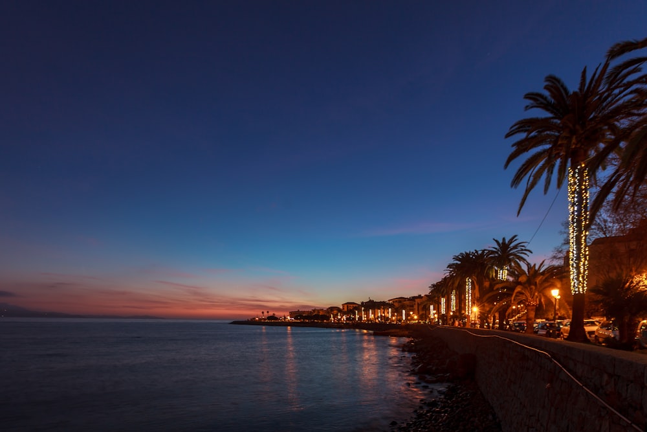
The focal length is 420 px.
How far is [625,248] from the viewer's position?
29.9 m

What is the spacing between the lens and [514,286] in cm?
3566

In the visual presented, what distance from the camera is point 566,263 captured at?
43.3 metres

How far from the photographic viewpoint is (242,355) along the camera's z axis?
204ft

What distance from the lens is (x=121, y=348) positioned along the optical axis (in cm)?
7519

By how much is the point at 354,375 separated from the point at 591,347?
104 feet

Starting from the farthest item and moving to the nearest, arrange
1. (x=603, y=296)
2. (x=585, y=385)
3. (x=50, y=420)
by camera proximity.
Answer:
1. (x=50, y=420)
2. (x=603, y=296)
3. (x=585, y=385)

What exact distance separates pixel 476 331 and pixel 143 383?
27.8 m

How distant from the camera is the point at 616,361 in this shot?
6.84 meters

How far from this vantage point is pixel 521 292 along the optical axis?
35438mm

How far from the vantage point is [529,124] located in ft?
68.0

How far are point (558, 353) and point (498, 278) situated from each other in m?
41.7

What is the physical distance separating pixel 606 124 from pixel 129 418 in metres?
28.1

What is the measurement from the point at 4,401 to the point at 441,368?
1267 inches

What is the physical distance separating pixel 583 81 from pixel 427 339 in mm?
54236

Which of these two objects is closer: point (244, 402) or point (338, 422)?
point (338, 422)

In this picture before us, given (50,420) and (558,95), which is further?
(50,420)

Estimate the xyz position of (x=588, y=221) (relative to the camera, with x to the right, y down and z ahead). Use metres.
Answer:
(10.65, 0.23, 16.92)

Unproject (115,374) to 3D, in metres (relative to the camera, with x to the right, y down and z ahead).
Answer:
(-20.78, 15.77, 42.06)

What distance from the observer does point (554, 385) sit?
967 cm

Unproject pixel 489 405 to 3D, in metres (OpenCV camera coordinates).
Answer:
(7.32, 8.34, 18.58)

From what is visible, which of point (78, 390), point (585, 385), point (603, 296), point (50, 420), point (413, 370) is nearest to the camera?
point (585, 385)

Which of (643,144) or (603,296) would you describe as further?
(603,296)
